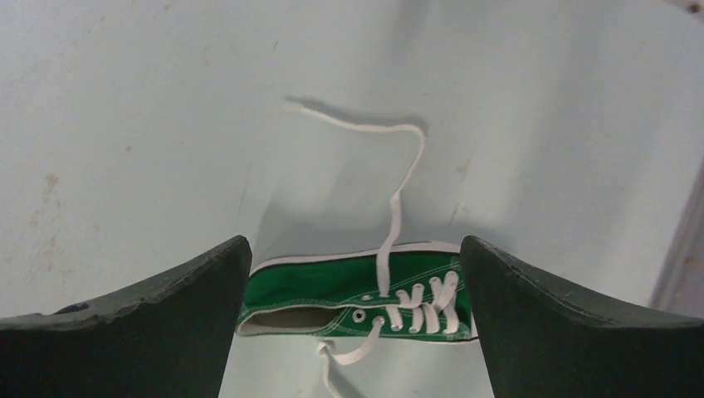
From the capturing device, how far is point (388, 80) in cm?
35.3

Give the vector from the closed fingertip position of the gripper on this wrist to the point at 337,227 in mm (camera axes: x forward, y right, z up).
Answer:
(198, -16, -9)

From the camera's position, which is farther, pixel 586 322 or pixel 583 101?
pixel 583 101

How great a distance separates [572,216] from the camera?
377 millimetres

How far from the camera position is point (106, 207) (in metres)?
0.323

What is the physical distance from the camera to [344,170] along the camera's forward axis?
349 mm

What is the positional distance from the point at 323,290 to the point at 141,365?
223mm

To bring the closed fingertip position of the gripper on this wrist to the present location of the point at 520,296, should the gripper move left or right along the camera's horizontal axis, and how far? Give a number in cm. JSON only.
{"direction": "right", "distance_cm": 4.4}

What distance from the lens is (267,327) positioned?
0.277 meters

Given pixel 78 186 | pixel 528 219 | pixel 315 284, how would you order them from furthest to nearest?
pixel 528 219 > pixel 78 186 > pixel 315 284

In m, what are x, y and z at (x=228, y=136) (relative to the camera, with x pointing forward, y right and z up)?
(0.336, -0.119, 0.059)

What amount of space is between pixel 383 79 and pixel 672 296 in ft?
1.308

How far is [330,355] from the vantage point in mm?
346

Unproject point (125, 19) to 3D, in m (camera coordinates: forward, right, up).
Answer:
(0.324, -0.211, 0.165)

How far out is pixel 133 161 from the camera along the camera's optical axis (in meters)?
0.325

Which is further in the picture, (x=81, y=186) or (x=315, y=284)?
(x=81, y=186)

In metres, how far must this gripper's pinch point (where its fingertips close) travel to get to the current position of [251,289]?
0.174

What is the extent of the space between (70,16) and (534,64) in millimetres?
449

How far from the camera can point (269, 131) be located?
0.340 m

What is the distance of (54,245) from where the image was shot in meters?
0.317

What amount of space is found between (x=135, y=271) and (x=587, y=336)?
359 millimetres

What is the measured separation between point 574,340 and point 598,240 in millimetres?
379

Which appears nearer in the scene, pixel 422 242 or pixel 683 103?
pixel 422 242

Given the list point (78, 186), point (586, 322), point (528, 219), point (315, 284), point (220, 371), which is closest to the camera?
point (586, 322)

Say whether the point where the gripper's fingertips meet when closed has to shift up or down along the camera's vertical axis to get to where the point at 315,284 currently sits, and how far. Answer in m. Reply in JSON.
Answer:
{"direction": "down", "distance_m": 0.053}

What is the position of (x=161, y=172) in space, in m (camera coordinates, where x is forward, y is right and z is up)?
(0.328, -0.179, 0.025)

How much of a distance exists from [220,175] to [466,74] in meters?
0.263
